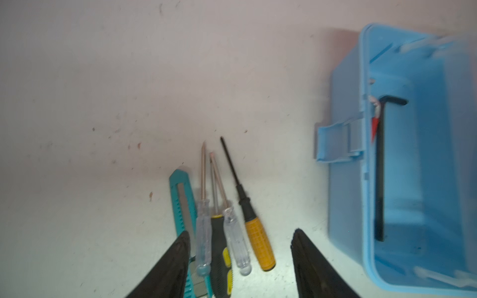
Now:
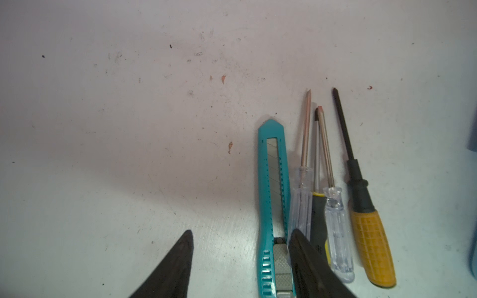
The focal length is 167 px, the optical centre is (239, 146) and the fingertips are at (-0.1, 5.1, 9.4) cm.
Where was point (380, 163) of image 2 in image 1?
[261, 182]
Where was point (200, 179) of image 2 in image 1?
[130, 227]
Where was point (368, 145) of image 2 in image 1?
[251, 171]
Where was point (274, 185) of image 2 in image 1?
[187, 217]
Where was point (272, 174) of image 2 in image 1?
[184, 209]
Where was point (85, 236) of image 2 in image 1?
out of view
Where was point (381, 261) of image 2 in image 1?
[262, 252]
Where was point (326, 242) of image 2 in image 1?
[224, 249]
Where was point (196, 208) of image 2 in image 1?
[129, 251]
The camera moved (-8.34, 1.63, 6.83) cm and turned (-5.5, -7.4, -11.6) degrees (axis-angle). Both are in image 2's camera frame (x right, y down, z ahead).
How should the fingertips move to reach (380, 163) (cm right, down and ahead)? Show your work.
Match in image 1: (261, 182)
Lens distortion: small
With the camera's turn undone = (261, 182) rotated by (5.5, 7.4, 11.6) degrees = (277, 172)
Parallax in x = 277 - 380 = -103 px
Pixels from centre = 277 - 239 = 38 px
Depth = (focal length * move right - pixels from centre * move ahead) / parallax = (167 * (-8.34) - 38 * 6.83) / (-103) = (-1392.78 - 259.54) / (-103) = -1652.32 / (-103) = 16.0 cm
Right of the camera ≈ 13.6 cm
Down from the camera ≈ 1.5 cm
Offset = (right, down, depth) - fingertips = (13.6, 1.5, 16.0) - (-0.1, 5.1, 9.4) = (13.7, -3.6, 6.6) cm
Between the fingers? no
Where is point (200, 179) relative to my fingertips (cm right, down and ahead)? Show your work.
Match in image 1: (130, 227)
Lens distortion: small
With the camera's turn undone = (130, 227) rotated by (5.5, 7.4, 11.6) degrees = (151, 184)
Parallax in x = 151 - 200 = -49 px
Pixels from centre = 151 - 239 = -88 px
Depth = (focal length * move right - pixels from centre * move ahead) / parallax = (167 * (-8.34) - (-88) * 6.83) / (-49) = (-1392.78 - (-601.04)) / (-49) = -791.74 / (-49) = 16.2 cm
Right of the camera ≈ -3.8 cm
Down from the camera ≈ 3.0 cm
Offset = (right, down, depth) - fingertips = (-3.8, 3.0, 16.2) - (-0.1, 5.1, 9.4) = (-3.7, -2.1, 6.8) cm
Between the fingers? no
